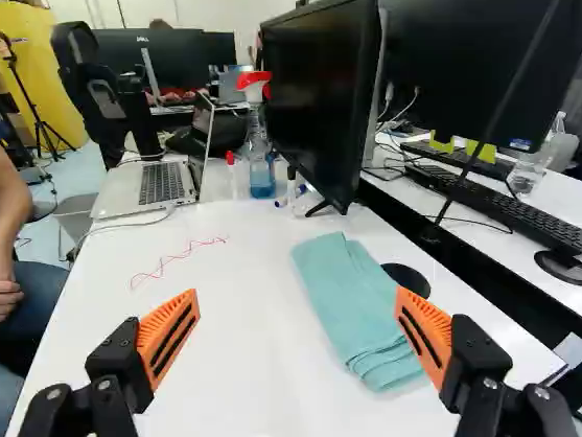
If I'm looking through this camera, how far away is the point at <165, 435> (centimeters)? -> 22.0 cm or so.
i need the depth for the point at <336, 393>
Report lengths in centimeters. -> It's 25.2 cm away.
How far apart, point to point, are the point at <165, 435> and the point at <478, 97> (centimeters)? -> 76.3 cm or so.
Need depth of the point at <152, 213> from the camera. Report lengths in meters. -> It's roughly 0.578 m from the lens.
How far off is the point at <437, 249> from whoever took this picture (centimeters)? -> Depth: 50.3 cm.
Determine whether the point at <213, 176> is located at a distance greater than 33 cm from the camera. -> yes
